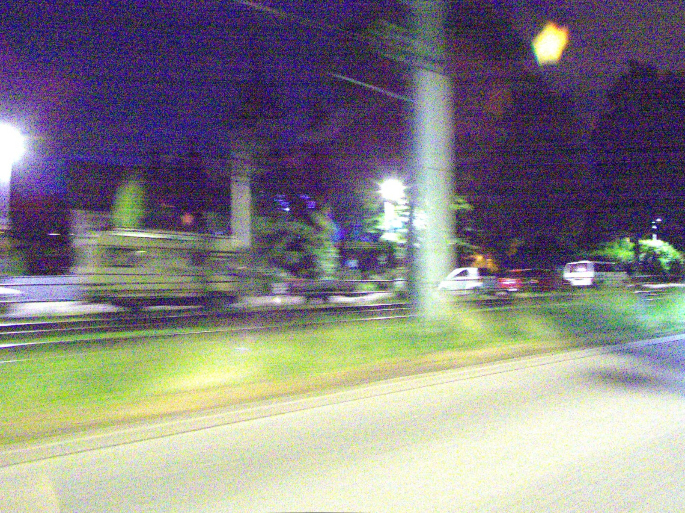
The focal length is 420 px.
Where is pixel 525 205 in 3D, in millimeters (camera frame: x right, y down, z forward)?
(15999, -4311, 37893)

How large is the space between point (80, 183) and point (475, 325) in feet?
94.2

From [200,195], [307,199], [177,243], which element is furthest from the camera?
[200,195]

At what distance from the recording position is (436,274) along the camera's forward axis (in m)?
6.83

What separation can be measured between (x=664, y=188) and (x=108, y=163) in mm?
36314

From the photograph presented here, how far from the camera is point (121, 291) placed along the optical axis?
498 inches

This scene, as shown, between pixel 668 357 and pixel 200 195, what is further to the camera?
pixel 200 195

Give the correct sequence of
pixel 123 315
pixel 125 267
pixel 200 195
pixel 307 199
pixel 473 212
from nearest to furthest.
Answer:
pixel 123 315 → pixel 125 267 → pixel 307 199 → pixel 200 195 → pixel 473 212

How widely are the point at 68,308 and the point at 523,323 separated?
42.6ft

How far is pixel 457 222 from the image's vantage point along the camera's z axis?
3000 centimetres

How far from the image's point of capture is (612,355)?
6.75 meters

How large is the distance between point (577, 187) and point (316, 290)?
2912 centimetres

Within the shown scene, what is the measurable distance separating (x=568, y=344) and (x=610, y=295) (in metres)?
3.77

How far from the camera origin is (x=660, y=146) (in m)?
26.8

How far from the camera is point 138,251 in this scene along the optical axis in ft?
42.2

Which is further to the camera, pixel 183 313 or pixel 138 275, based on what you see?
pixel 138 275

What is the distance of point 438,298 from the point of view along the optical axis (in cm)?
677

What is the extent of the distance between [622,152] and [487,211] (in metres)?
10.5

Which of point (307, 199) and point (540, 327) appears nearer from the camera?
point (540, 327)

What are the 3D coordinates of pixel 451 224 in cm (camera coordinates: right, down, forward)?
(731, -208, 2908)

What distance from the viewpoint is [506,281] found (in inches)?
851

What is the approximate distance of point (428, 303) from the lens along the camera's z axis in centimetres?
677

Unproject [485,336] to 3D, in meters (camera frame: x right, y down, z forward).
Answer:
(2.32, 1.25, 7.02)
